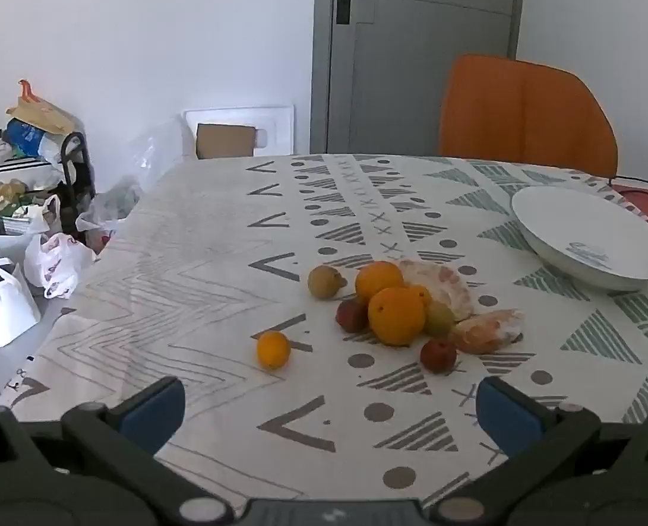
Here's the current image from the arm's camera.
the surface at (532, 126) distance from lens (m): 0.910
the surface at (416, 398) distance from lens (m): 0.273
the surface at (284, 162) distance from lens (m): 0.626
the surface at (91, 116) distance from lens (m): 1.658
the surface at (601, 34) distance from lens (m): 1.109
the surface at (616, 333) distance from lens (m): 0.327
